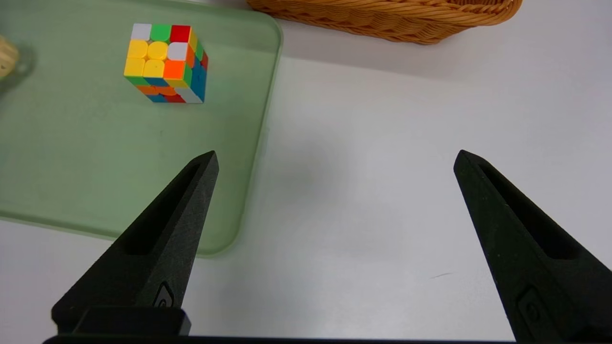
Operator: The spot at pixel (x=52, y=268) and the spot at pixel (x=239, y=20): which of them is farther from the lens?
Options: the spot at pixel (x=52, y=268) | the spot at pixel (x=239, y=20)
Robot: the spot at pixel (x=239, y=20)
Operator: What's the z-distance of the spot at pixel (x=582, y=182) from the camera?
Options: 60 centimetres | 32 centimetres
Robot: 32 centimetres
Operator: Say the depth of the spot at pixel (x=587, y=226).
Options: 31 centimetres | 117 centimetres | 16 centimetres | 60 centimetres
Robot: 31 centimetres
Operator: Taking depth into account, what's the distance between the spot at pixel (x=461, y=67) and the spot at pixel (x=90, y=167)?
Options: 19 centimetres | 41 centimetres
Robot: 41 centimetres
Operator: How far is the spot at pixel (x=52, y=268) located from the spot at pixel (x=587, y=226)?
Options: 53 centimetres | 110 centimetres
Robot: 53 centimetres
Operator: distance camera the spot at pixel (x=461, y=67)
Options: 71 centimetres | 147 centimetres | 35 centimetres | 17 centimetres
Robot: 35 centimetres
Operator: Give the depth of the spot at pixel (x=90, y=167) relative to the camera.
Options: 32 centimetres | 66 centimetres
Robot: 32 centimetres
